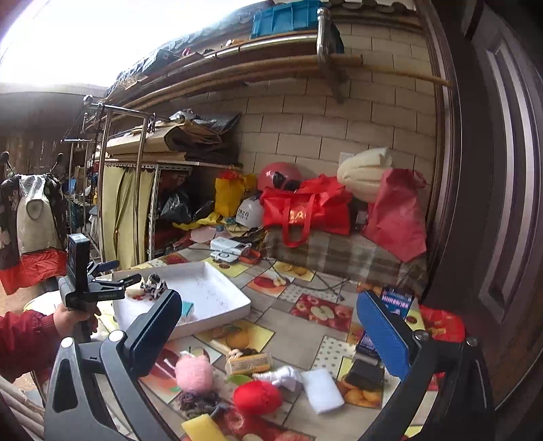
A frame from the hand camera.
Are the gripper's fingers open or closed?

They are open.

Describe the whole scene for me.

A table with a patterned cloth holds a shallow tray and a scattering of small objects, with two dark gripper fingers reaching in from the bottom. Behind it, bags are piled on a plaid-covered surface against a brick-patterned wall, and racks with stacked items stand to the left. A person's hand holding a dark device is visible at the left edge.

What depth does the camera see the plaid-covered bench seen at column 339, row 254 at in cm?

82.1 cm.

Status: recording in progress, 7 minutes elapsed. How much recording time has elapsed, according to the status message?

7 minutes

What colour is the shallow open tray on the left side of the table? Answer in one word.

White

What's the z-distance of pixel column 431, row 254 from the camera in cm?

69.0 cm.

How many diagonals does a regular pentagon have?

A regular pentagon has five diagonals.

